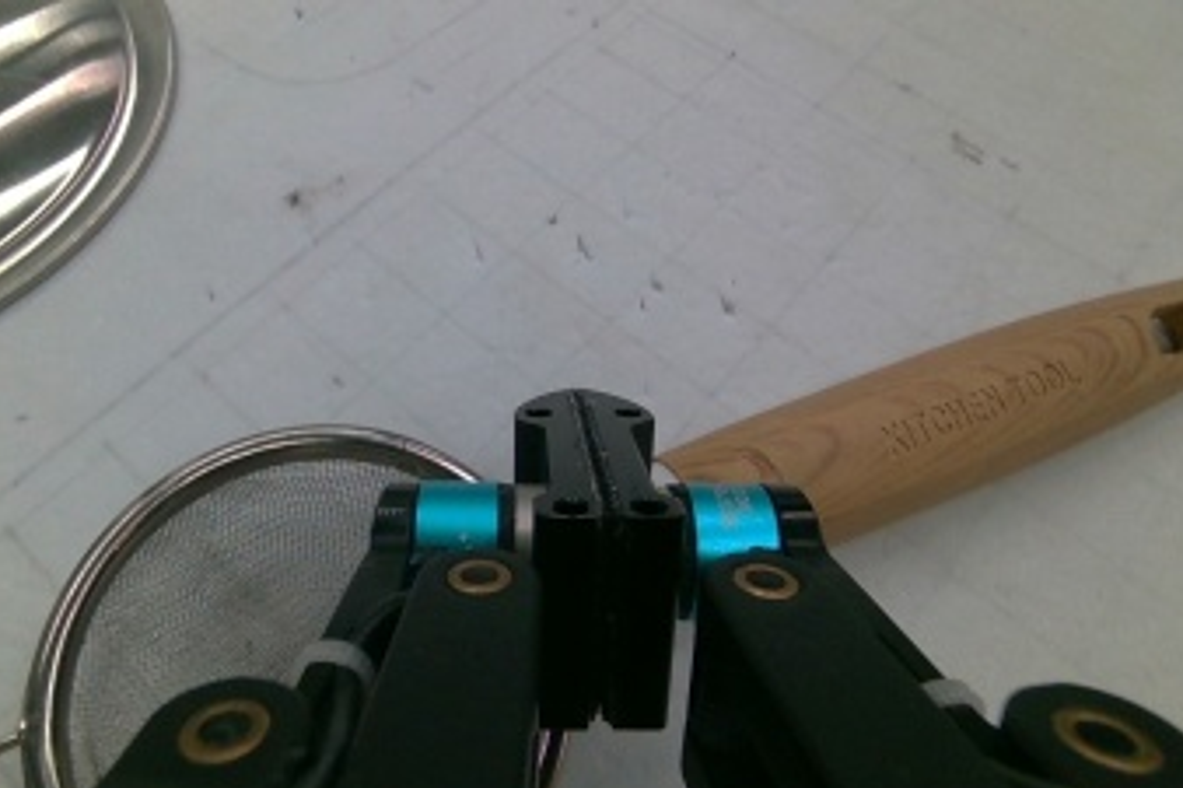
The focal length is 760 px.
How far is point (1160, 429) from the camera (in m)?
0.139
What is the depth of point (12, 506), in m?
0.124
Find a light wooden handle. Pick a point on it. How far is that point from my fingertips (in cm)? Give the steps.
Where the fingertips would meet: pixel (569, 470), depth: about 11.4 cm
Light wooden handle: pixel (950, 404), depth: about 12.0 cm
Ahead = object depth - fingertip depth = 12.0 - 11.4 = 0.6 cm
Right of the fingertips: about 6.1 cm
Down from the fingertips: about -1.0 cm
Total distance = sqrt(ahead^2 + right^2 + down^2) = sqrt(0.6^2 + 6.1^2 + (-1.0)^2) = 6.2 cm
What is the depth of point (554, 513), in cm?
7.3
